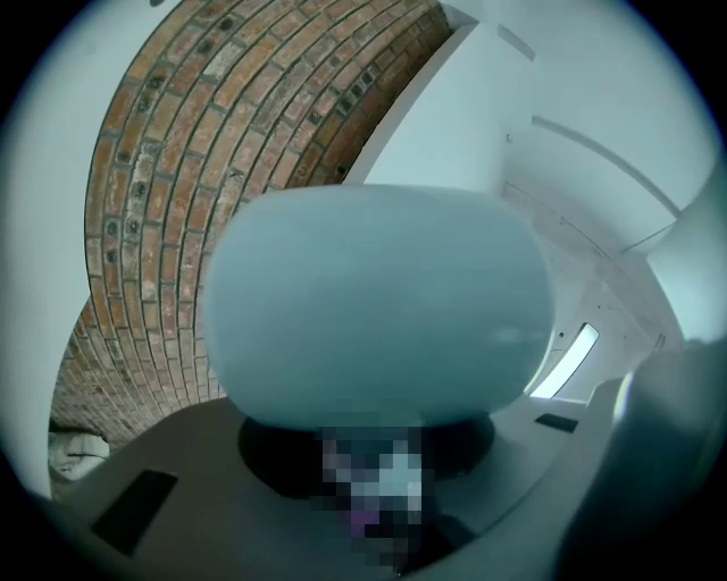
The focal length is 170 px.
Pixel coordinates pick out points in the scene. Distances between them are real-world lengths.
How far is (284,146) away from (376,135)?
0.285 m

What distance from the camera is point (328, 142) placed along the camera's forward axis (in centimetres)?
43.9

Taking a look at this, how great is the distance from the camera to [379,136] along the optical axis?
0.428 meters

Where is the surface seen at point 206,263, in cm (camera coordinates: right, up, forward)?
(-46.8, 7.8, 41.4)

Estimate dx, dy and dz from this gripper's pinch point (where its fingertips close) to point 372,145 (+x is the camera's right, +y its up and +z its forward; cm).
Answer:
(2.6, 50.3, 33.4)

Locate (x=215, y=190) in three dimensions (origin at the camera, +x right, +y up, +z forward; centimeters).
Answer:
(-37.7, 25.8, 32.8)

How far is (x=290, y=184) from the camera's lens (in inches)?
17.96

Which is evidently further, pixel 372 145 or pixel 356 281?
pixel 372 145

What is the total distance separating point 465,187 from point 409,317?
3.948 ft

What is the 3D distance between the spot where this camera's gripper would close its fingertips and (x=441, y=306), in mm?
83

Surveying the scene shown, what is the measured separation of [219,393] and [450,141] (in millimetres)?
1722

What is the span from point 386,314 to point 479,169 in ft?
4.460

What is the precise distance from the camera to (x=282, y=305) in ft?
0.144

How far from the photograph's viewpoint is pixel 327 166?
19.31 inches

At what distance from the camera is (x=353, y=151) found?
508 mm

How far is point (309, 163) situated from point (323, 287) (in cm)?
58.3

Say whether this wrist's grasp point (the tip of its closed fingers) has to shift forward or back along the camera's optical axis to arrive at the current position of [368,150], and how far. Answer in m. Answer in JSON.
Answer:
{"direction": "forward", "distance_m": 0.342}

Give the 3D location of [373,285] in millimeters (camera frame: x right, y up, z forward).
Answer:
(3, 1, 44)

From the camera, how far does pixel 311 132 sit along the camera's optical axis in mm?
390

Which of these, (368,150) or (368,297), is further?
(368,150)

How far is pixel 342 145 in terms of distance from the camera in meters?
0.472

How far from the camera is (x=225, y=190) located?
347mm

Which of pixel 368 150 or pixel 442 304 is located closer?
pixel 442 304
